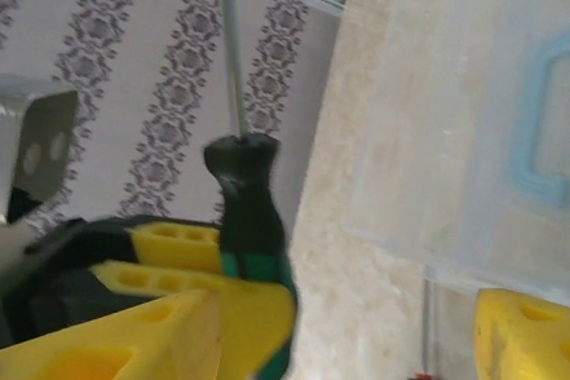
Question: To pan the camera from the handle at (546, 188) toward the green-and-black screwdriver at (238, 158), which way should it turn, right or left?
A) right
B) left
Answer: B)

Question: Putting the green-and-black screwdriver at (238, 158) into the spot the handle at (546, 188) currently occupies means moving it which way in the image, left or right?
A) left
B) right
Answer: B)

Question: With focus locked on the handle at (546, 188), does the green-and-black screwdriver at (238, 158) sit behind the focus or in front of the focus?
A) behind the focus
B) in front of the focus
Answer: B)

